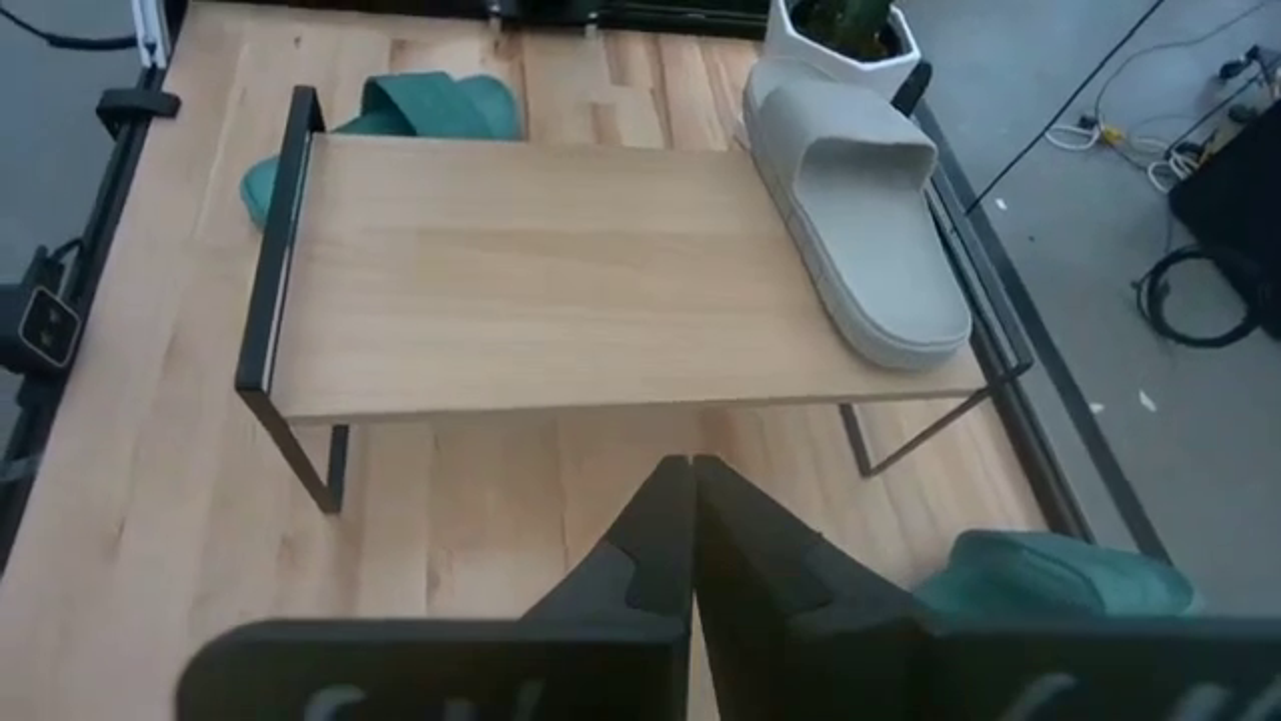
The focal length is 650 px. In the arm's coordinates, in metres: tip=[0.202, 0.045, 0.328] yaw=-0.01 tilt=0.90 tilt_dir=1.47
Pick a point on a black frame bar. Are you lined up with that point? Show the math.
Black frame bar: at (255, 367)
Going straight down, the gripper lands at: (587, 673)
Offset right in the picture ≈ -0.161 m
Offset up in the picture ≈ 0.103 m
Picture right, in the arm's axes = (cos(yaw), sin(yaw)) = (cos(-0.01), sin(-0.01)) = (1.000, -0.010)
Picture up, in the arm's axes = (-sin(yaw), cos(yaw)) = (0.010, 1.000)
Move = offset right × picture right + offset up × picture up = -0.161 × (1.000, -0.010) + 0.103 × (0.010, 1.000) = (-0.160, 0.105) m
Goal = tip + move = (0.202, 0.045) + (-0.160, 0.105) = (0.042, 0.150) m
Distance to move = √((-0.160)² + 0.105²) = 0.191 m
Lined up (within 0.02 m)? 0.191 ≥ 0.02, so no
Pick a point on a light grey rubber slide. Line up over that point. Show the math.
Light grey rubber slide: at (843, 153)
Going straight down, the gripper lands at: (587, 673)
Offset right in the picture ≈ 0.141 m
Offset up in the picture ≈ 0.286 m
Picture right, in the arm's axes = (cos(yaw), sin(yaw)) = (cos(-0.01), sin(-0.01)) = (1.000, -0.010)
Picture up, in the arm's axes = (-sin(yaw), cos(yaw)) = (0.010, 1.000)
Move = offset right × picture right + offset up × picture up = 0.141 × (1.000, -0.010) + 0.286 × (0.010, 1.000) = (0.144, 0.285) m
Goal = tip + move = (0.202, 0.045) + (0.144, 0.285) = (0.346, 0.330) m
Distance to move = √(0.144² + 0.285²) = 0.319 m
Already lined up (within 0.02 m)? 0.319 ≥ 0.02, so no
